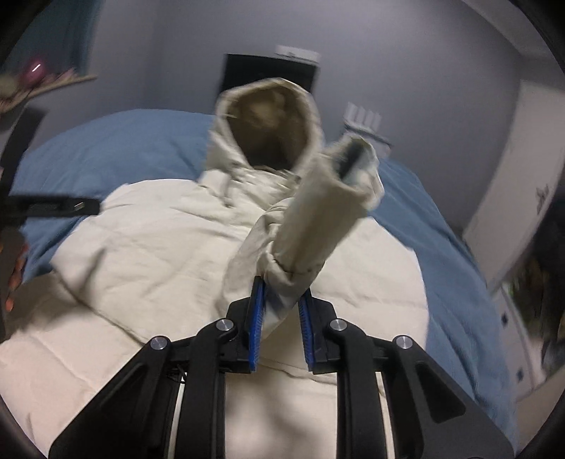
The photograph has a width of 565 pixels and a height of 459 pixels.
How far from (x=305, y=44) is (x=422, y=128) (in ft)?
3.728

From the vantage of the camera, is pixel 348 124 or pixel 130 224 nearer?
pixel 130 224

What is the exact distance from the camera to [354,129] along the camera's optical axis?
1.435 m

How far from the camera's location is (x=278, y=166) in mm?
441

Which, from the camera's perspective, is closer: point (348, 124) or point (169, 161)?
point (169, 161)

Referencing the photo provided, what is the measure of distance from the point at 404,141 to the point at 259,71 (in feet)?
4.145

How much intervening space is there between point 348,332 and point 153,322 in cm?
19.8

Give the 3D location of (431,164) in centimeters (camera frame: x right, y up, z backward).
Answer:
(131.7, 57.8, -153.2)

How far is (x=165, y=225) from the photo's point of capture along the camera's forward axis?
292 millimetres

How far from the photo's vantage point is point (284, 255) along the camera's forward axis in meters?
0.091

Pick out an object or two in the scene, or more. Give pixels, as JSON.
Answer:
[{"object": "cuff", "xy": [357, 159]}]

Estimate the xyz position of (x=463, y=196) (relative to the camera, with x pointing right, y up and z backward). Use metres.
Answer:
(1.840, 0.340, -1.618)

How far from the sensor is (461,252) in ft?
1.295

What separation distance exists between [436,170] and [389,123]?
0.633 meters

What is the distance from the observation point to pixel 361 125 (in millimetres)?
1484

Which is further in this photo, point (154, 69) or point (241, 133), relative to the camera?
point (154, 69)

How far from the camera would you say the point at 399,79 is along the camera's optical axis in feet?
3.935

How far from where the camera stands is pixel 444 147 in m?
1.415
